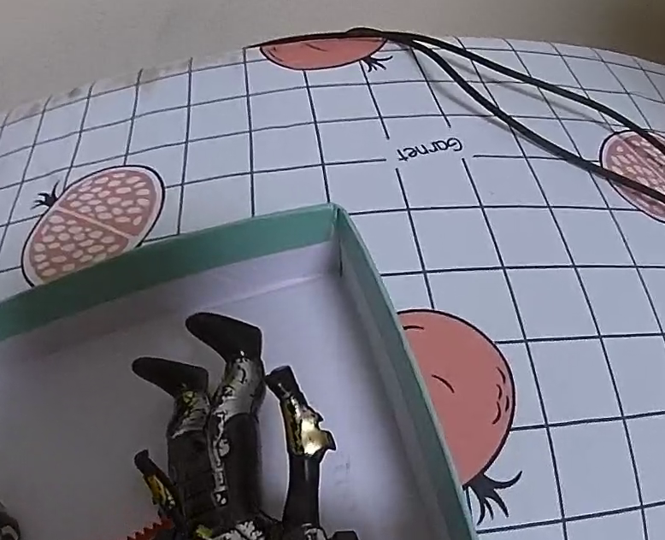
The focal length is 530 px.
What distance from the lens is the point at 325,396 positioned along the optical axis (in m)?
0.153

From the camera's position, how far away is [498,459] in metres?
0.142

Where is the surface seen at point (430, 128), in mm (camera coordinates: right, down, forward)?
(44, -65, 228)

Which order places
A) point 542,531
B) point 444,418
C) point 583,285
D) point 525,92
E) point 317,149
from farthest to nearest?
point 525,92 → point 317,149 → point 583,285 → point 444,418 → point 542,531

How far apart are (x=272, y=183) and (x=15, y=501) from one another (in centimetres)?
15.2

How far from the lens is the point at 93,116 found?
10.00 inches

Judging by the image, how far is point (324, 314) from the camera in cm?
16.9

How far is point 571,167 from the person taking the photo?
0.214m

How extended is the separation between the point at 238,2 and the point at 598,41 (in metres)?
0.249

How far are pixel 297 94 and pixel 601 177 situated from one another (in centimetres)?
14.4

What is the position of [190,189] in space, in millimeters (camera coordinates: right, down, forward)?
(-57, -35, 212)

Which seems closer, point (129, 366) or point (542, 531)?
point (542, 531)

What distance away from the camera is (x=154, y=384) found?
0.512 feet

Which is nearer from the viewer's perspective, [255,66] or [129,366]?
[129,366]

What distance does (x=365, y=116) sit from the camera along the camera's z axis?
9.21 inches

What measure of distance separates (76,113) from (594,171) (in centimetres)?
25.8

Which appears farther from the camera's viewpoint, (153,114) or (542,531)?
(153,114)

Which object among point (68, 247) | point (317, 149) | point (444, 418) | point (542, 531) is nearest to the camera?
point (542, 531)

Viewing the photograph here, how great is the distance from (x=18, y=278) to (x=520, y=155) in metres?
0.218

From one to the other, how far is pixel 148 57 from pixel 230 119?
0.140 meters

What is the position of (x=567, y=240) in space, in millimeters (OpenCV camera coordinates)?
(90, -16, 190)

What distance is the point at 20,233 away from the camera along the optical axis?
208mm

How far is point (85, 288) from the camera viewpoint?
0.154 m
